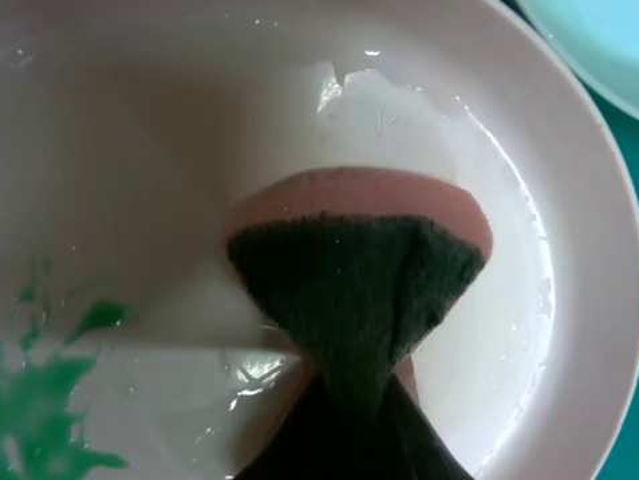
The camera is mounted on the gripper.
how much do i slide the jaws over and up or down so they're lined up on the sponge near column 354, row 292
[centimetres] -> About 0.1 cm to the right and 2.9 cm up.
